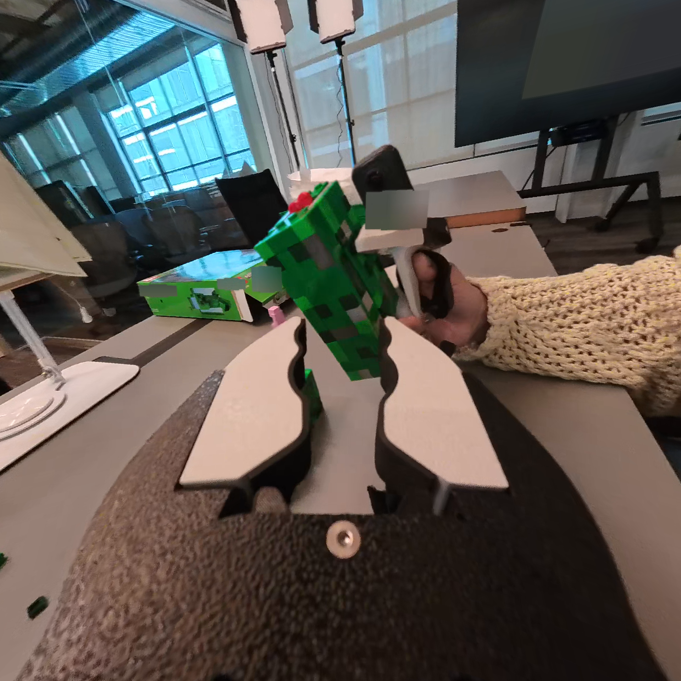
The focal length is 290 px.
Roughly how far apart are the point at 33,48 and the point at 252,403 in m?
6.073

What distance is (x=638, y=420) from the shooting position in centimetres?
21.1

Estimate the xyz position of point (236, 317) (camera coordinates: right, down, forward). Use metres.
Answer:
(-0.184, -0.040, 0.504)

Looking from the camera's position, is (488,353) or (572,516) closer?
(572,516)

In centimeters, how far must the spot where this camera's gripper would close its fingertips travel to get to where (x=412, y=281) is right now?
6.1

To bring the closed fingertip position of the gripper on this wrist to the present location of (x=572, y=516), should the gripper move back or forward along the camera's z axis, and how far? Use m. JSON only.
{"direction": "back", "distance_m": 0.087}

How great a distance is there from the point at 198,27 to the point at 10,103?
316.6 centimetres

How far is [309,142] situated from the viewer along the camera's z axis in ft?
13.371

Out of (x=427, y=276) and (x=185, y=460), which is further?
(x=427, y=276)

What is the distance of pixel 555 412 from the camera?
230 mm

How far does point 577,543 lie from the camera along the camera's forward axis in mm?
53

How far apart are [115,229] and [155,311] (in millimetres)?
3073

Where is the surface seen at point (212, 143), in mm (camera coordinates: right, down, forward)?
(-1954, -3024, 4378)

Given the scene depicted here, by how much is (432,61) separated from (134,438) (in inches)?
177.46

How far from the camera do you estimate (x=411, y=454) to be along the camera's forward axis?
2.66 inches

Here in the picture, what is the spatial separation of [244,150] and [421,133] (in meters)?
2.577

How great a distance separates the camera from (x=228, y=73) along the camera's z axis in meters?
3.811

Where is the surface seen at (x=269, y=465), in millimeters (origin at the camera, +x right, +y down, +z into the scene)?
(-16, 29, 65)

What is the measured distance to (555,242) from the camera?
103.91 inches

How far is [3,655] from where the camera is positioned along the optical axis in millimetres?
159

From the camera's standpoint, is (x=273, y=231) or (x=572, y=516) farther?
(x=273, y=231)

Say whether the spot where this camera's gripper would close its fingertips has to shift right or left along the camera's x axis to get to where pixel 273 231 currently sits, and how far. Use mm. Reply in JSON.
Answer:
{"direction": "left", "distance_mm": 32}

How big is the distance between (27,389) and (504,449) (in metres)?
0.626

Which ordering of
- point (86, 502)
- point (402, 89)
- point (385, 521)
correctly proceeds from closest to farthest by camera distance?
point (385, 521)
point (86, 502)
point (402, 89)

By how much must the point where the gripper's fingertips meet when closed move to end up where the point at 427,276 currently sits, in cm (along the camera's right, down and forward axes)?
(5.8, -3.4, 4.6)

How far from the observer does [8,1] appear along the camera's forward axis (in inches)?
112.10

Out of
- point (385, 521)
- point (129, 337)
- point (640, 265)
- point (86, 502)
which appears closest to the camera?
point (385, 521)
